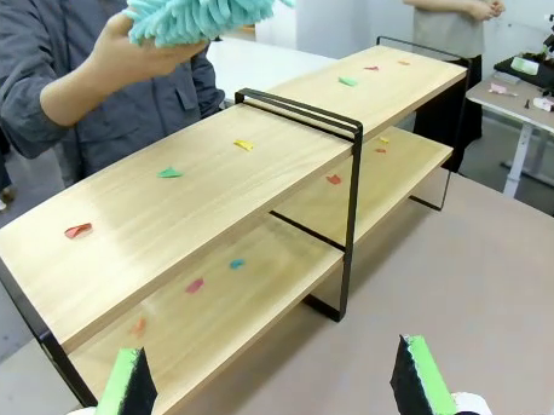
Question: Taking depth into account, what's the distance between the surface at (4, 214) and the surface at (287, 34)?
Answer: 216.8 cm

Question: So how far away from us is the surface at (294, 171) in this picture?
Answer: 47.6 cm

Question: Checking: how far is the surface at (6, 364) from my camera right now?
Answer: 168.5 cm

Question: Distance to the surface at (287, 34) exceeds distance to the surface at (549, 231) by how much?
Answer: 111.3 cm

Question: What's the z-distance of the surface at (166, 263) from the camera?
Answer: 36.5 cm

Question: please estimate depth for the surface at (159, 219)
Answer: 41.4 cm

Question: So how far away from us is the surface at (4, 214) in this picture?
Answer: 259.7 cm

